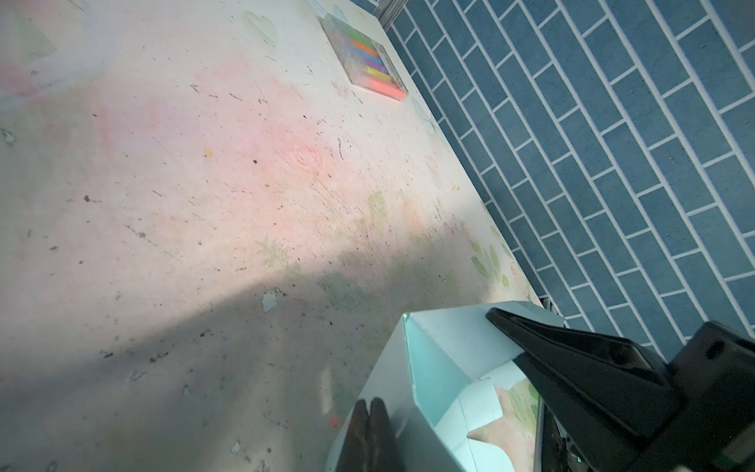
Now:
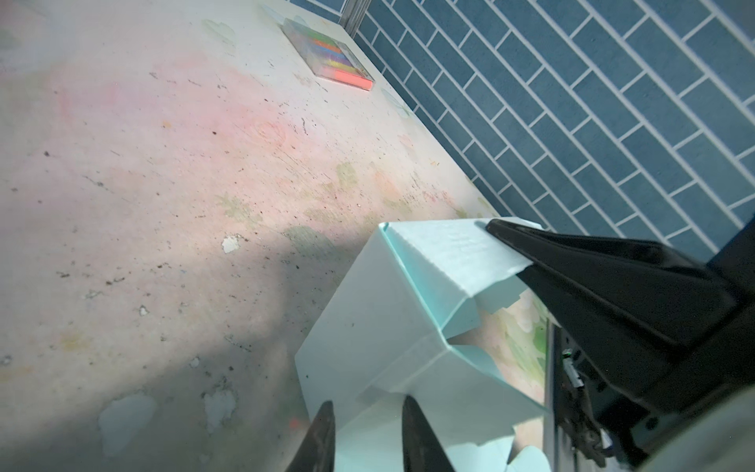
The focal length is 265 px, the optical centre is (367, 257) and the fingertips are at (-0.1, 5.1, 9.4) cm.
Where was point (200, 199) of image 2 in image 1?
[241, 247]
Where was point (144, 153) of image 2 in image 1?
[186, 192]
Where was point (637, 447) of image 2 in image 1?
out of view
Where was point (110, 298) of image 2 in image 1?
[154, 379]
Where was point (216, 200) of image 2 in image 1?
[257, 247]
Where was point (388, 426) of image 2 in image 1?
out of view
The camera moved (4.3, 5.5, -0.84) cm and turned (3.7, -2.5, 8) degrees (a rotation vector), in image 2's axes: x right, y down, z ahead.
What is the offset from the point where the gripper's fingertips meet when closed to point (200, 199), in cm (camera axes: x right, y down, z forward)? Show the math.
Match in image 1: (241, 247)
Lens distortion: small
Without the rotation = (241, 247) rotated by (-3.7, 2.5, -8) degrees = (256, 281)
Shift in y = 281 - 199 = 82 px
Pixels from centre = 281 - 257 = 24 px
Depth = (focal length * move down - pixels from centre * move ahead) / shift = (265 * 5.5 - 24 * (-0.84)) / 82 = (1457.5 - (-20.16)) / 82 = 1477.66 / 82 = 18.0 cm
Right of the camera ~ -11.4 cm
Down from the camera ~ -3.7 cm
Offset = (right, down, depth) - fingertips = (-11.4, -3.7, 18.0) - (-0.1, 5.1, 9.4) = (-11.3, -8.8, 8.6) cm
Would the fingertips close on that exact spot? no
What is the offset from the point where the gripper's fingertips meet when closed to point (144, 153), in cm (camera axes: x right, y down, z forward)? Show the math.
Match in image 1: (186, 192)
Lens distortion: small
Without the rotation = (186, 192) rotated by (-3.7, 2.5, -8) degrees = (198, 235)
Shift in y = 235 - 153 = 82 px
Pixels from centre = 235 - 257 = -22 px
Depth = (focal length * move down - pixels from centre * move ahead) / shift = (265 * 5.5 - (-22) * (-0.84)) / 82 = (1457.5 - 18.48) / 82 = 1439.02 / 82 = 17.5 cm
Right of the camera ~ -14.7 cm
Down from the camera ~ -6.5 cm
Offset = (right, down, depth) - fingertips = (-14.7, -6.5, 17.5) - (-0.1, 5.1, 9.4) = (-14.6, -11.6, 8.1) cm
Would the fingertips close on that exact spot? no
